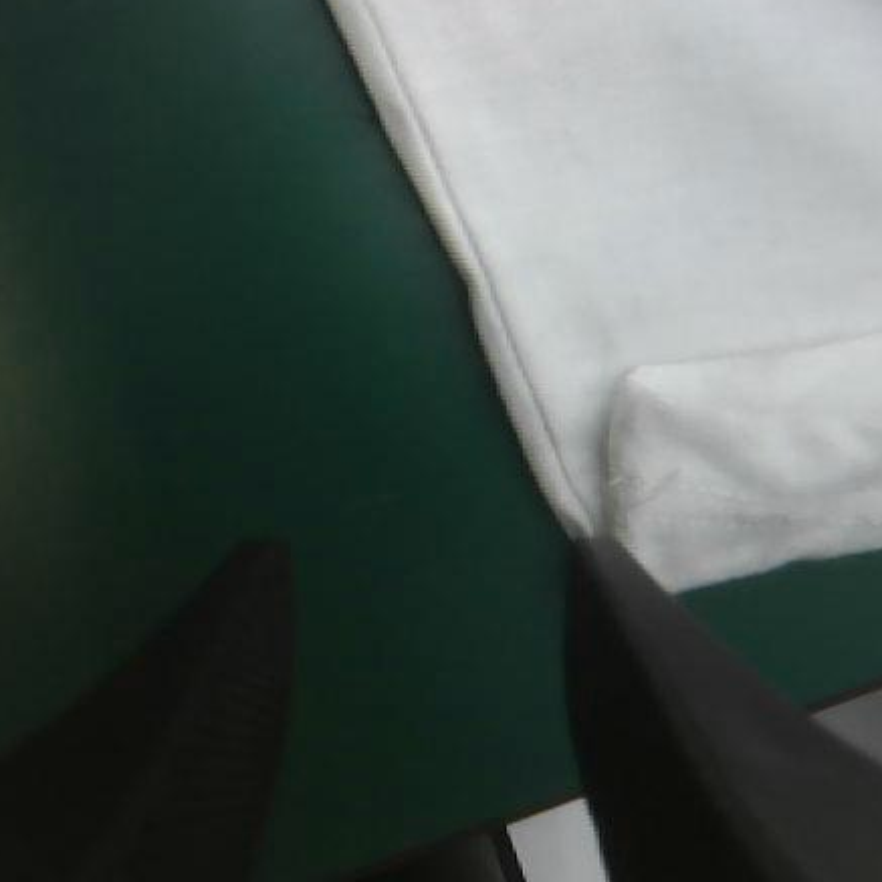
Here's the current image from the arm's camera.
> Gripper frame: the cloth at 743,164's up/down offset from the tool axis, in centimetres? A rough figure will do. Return JSON. Positive means up.
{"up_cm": 4}
> In this wrist-cam shot, is the cloth at 743,164 on the left or the right side of the fingers? Return JSON.
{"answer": "right"}
> what's the forward distance to the cloth at 743,164 from the fingertips along the tool axis
(Unit: centimetres) A rough figure will do. Return JSON.
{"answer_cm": 6}
